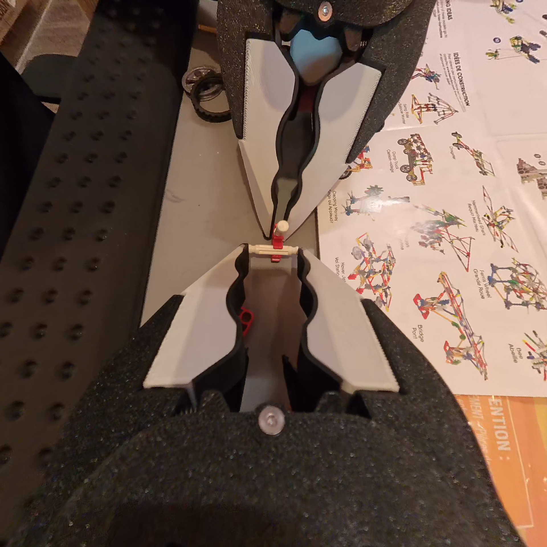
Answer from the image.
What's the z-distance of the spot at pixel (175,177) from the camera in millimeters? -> Approximately 194 mm.
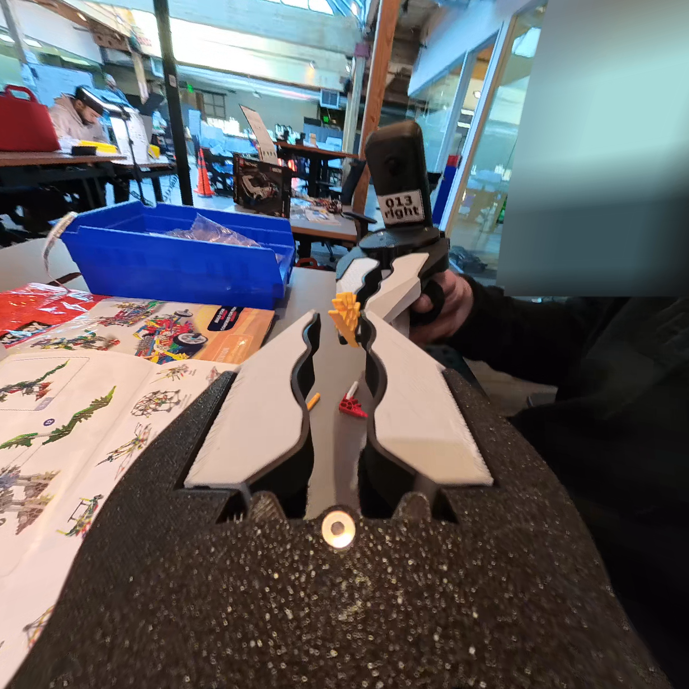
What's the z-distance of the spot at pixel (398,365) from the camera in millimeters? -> Approximately 97 mm.
